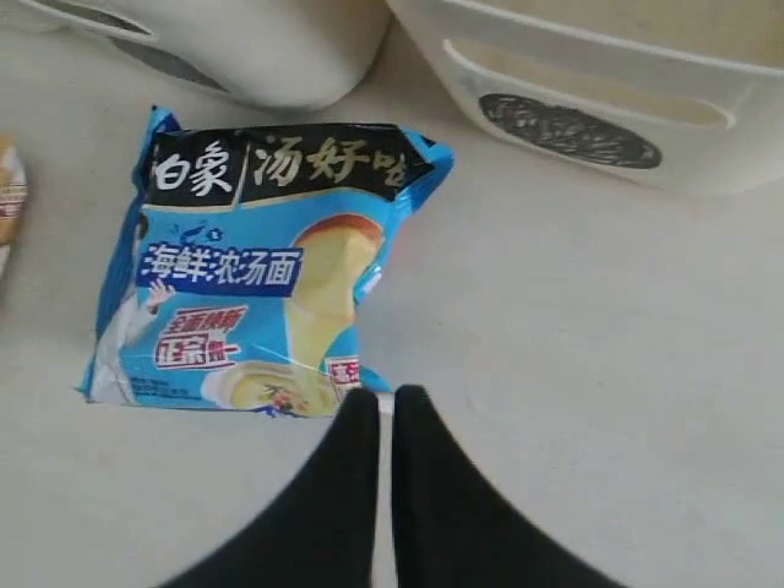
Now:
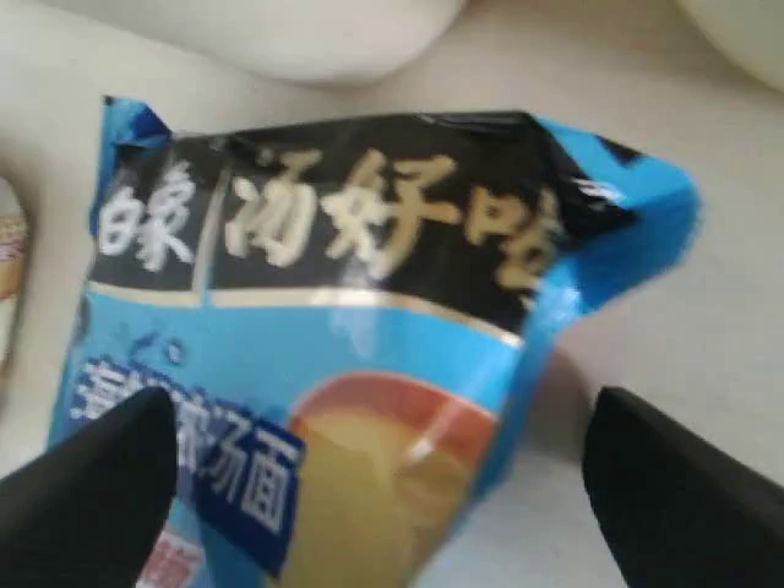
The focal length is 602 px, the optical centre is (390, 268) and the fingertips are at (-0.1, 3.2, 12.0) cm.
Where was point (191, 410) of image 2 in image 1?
[227, 258]
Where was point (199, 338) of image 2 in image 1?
[230, 225]
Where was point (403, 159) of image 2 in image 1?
[345, 140]
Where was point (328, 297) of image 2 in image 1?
[311, 194]
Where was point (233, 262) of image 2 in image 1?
[257, 188]
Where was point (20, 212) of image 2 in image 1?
[24, 183]
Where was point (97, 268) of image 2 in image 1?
[154, 198]
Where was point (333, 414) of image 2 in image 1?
[317, 234]
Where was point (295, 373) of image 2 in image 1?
[294, 226]
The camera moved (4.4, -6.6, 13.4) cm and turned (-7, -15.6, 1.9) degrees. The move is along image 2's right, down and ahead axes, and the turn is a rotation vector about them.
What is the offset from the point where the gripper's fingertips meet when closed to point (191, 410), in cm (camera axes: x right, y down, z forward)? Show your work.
Match in image 1: (227, 258)
Lens distortion: small
Corrected for the turn = (227, 258) rotated by (7, 15.6, -1.9) degrees = (393, 188)
Parallax in y = 188 - 410 = -222 px
Pixels from centre = 188 - 268 = -80 px
Depth = (focal length * move down - pixels from centre * move ahead) / parallax = (602 * (-6.6) - (-80) * 13.4) / (-222) = (-3973.2 - (-1072)) / (-222) = -2901.2 / (-222) = 13.1 cm
Right of the camera = (x - centre x) * depth / focal length = (191 - 390) * 13.1 / 602 = -4.3 cm
Down from the camera = (y - centre y) * depth / focal length = (410 - 268) * 13.1 / 602 = 3.1 cm
Offset = (right, down, depth) - fingertips = (-4.3, 3.1, 13.1) - (-0.1, 3.2, 12.0) = (-4.2, -0.1, 1.1) cm
Between the fingers? maybe
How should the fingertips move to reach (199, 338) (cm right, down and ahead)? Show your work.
Match in image 1: (230, 225)
Lens distortion: small
Corrected for the turn = (230, 225) rotated by (7, 15.6, -1.9) degrees = (394, 155)
Parallax in x = 394 - 199 = 195 px
Pixels from centre = 394 - 390 = 4 px
Depth = (focal length * move right - pixels from centre * move ahead) / parallax = (602 * 4.4 - 4 * 13.4) / 195 = (2648.8 - 53.6) / 195 = 2595.2 / 195 = 13.3 cm
Right of the camera = (x - centre x) * depth / focal length = (199 - 390) * 13.3 / 602 = -4.2 cm
Down from the camera = (y - centre y) * depth / focal length = (338 - 268) * 13.3 / 602 = 1.5 cm
Offset = (right, down, depth) - fingertips = (-4.2, 1.5, 13.3) - (-0.1, 3.2, 12.0) = (-4.1, -1.7, 1.3) cm
Between the fingers? no
